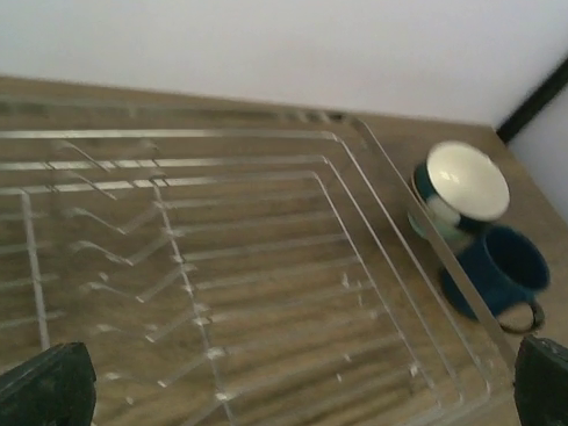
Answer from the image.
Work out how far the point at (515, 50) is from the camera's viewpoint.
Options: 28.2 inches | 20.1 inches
28.2 inches
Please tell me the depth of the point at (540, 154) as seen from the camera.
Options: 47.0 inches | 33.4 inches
33.4 inches
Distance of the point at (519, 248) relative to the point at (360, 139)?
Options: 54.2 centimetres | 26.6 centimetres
26.6 centimetres
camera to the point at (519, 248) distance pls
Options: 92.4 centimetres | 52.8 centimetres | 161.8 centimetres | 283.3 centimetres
52.8 centimetres
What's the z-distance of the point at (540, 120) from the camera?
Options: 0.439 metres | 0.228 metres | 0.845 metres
0.845 metres
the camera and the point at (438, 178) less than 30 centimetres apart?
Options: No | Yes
No
